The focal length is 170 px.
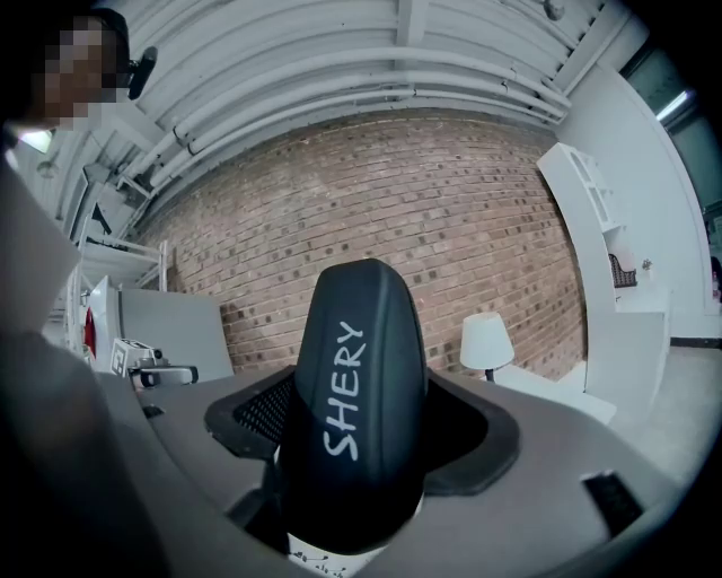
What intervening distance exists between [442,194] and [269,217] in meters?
0.975

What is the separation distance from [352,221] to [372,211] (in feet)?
0.385

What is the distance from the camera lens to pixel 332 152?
878 mm

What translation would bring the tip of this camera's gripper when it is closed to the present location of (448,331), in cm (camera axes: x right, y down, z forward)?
(42.2, 16.3, 64.9)

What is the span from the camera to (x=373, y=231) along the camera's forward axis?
0.815 meters

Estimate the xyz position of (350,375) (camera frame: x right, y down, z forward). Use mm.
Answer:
(-5, 41, 73)

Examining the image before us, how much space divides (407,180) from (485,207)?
0.485 m

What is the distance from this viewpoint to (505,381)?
2.090ft

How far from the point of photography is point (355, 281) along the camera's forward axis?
0.332 ft

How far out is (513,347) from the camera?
73.0 centimetres

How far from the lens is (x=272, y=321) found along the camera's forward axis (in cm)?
78.7

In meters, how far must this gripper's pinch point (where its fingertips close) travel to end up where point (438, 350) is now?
0.783

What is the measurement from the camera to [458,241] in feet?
2.620

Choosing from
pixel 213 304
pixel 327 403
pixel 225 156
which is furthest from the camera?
pixel 225 156

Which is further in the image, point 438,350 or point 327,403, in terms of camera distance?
point 438,350

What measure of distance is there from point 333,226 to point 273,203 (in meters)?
0.400

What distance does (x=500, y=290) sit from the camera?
0.766 meters

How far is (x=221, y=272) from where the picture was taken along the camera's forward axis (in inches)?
32.48

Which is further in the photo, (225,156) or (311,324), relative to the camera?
(225,156)

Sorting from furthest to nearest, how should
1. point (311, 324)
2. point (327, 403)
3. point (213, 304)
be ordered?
point (213, 304)
point (311, 324)
point (327, 403)

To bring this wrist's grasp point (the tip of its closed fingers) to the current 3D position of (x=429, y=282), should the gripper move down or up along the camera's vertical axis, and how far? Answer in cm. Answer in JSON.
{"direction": "up", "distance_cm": 7.1}

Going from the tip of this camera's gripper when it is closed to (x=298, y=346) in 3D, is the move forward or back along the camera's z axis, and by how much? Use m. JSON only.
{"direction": "forward", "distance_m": 0.664}

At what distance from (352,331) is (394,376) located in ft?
0.097

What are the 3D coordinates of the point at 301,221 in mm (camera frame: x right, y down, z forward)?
(-317, -339, 834)

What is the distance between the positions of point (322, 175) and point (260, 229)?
0.466m

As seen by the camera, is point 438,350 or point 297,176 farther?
point 297,176

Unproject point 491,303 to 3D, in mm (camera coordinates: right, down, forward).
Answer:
(671, 86, 761)
